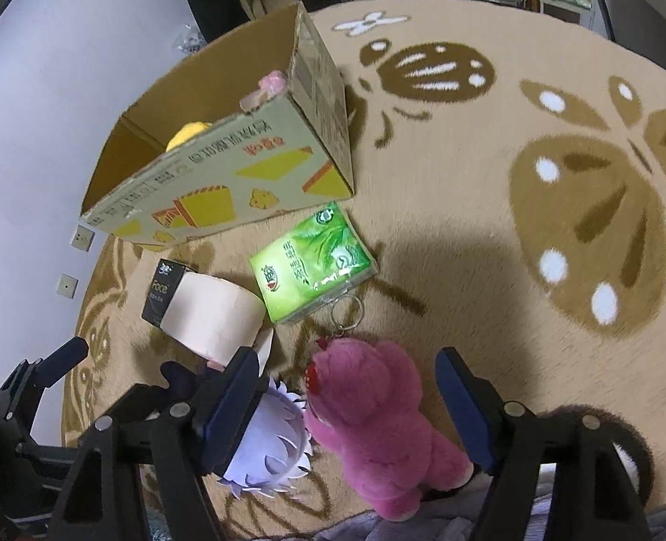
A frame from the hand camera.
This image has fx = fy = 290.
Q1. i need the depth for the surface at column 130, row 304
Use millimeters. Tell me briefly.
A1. Close to 284 mm.

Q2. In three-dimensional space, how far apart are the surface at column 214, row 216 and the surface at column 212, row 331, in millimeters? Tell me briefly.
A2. roughly 109 mm

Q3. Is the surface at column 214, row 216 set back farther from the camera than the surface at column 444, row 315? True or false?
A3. True.

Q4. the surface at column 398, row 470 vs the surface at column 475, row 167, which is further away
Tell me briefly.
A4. Farther: the surface at column 475, row 167

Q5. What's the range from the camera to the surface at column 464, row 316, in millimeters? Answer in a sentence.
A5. It's about 164 mm away.

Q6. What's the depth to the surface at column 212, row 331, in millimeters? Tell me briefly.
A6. Somewhere near 166 mm.

